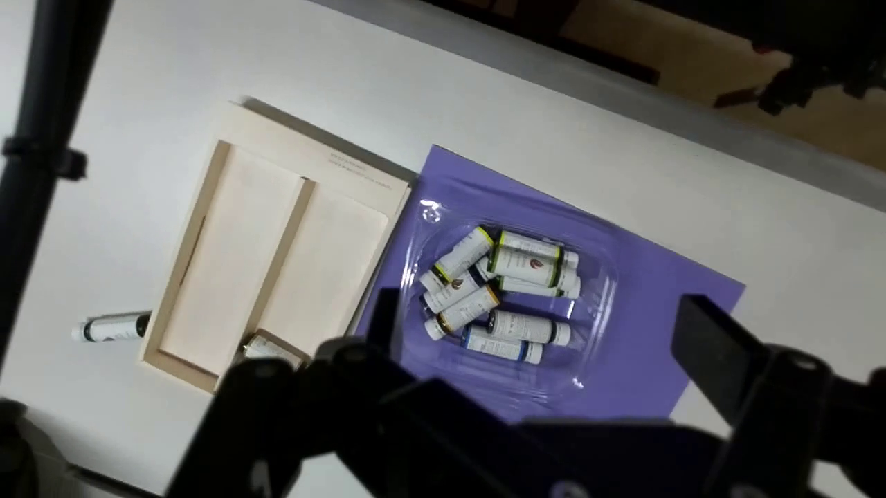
Measured across, the wooden tray comes to 18.6 centimetres.
Judging by eye, the purple mat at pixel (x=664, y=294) is 50.2 centimetres from the camera.
Seen from the camera, the wooden tray lies at a depth of 46.4 centimetres.
